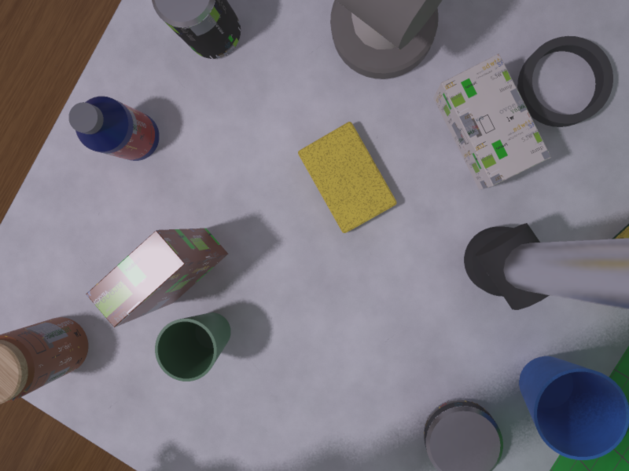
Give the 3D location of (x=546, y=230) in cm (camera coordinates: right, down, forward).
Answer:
(26.5, -0.6, 66.9)

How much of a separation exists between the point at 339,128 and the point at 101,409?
0.451 meters

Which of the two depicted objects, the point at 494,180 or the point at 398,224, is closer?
the point at 494,180

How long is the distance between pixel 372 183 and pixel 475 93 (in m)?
0.146

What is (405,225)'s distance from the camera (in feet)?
2.242

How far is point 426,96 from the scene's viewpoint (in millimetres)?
678

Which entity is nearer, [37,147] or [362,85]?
[362,85]

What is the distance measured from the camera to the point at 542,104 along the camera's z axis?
0.666m

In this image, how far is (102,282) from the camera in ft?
1.787

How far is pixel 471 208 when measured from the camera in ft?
2.217

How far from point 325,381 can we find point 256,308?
0.120 meters

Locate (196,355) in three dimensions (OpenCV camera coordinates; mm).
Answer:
(-135, 139, 672)

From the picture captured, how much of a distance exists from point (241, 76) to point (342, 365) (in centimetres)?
36.5

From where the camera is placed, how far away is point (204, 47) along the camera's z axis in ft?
2.130

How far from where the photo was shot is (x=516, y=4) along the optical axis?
26.22 inches

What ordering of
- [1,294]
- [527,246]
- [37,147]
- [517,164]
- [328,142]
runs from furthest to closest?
[37,147] > [1,294] > [328,142] > [517,164] > [527,246]

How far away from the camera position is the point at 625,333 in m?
0.663

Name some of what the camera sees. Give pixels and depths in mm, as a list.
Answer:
- can (462,437): 648 mm
- box (490,122): 597 mm
- cup (192,345): 686 mm
